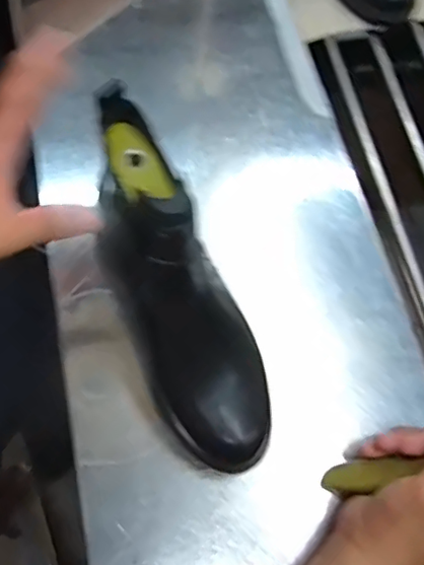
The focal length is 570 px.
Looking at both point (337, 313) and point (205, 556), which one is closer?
point (205, 556)

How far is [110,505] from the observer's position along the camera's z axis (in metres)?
0.44

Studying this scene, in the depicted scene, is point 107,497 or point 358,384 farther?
point 358,384

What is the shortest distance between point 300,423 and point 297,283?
122 mm

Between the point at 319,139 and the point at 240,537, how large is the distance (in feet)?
1.23

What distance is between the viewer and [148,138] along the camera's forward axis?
396 millimetres

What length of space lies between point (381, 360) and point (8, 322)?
0.34 metres

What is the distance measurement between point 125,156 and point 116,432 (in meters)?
0.22

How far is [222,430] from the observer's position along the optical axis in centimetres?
43.2

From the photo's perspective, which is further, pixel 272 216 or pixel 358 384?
pixel 272 216

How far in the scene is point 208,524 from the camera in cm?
44.3

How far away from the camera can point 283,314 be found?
20.34 inches

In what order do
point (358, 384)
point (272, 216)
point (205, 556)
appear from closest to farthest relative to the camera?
point (205, 556) → point (358, 384) → point (272, 216)

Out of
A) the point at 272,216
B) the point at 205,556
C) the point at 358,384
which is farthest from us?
the point at 272,216

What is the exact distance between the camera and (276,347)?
510mm

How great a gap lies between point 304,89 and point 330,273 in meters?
0.21

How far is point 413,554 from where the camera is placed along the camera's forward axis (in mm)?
381

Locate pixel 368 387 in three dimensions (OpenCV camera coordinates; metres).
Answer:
(0.128, 0.086, 0.488)

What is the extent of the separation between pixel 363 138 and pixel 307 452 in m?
0.37

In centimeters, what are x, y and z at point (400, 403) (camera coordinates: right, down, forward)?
(15.2, 9.8, 48.4)

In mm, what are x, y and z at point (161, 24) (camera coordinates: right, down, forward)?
(-58, -292, 631)

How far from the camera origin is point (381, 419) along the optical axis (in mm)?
483

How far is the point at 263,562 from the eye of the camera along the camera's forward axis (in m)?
0.44
